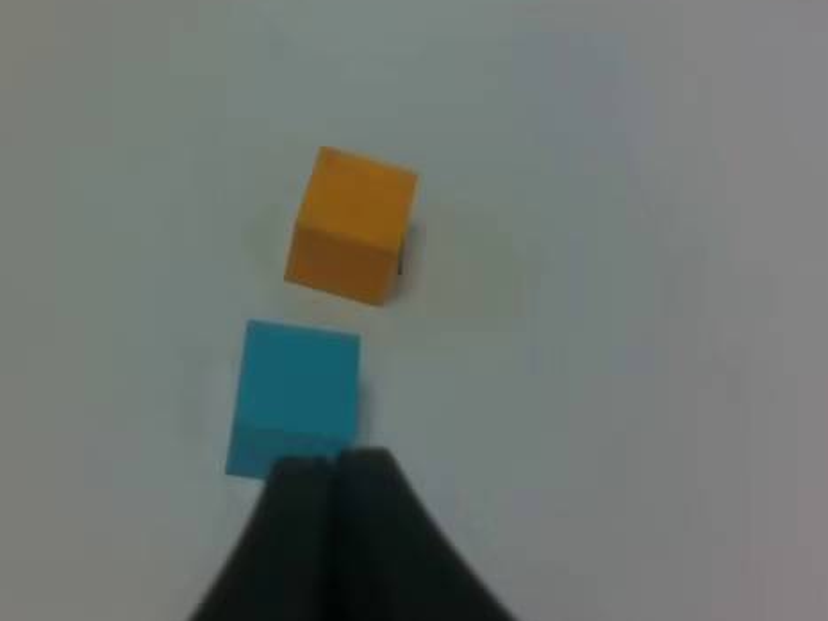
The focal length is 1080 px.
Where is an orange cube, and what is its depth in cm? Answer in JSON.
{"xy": [352, 218], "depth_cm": 40.3}
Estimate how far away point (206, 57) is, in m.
0.499
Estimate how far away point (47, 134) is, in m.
0.458
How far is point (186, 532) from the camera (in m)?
0.362
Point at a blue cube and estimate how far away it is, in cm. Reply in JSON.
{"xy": [297, 397], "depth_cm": 35.6}
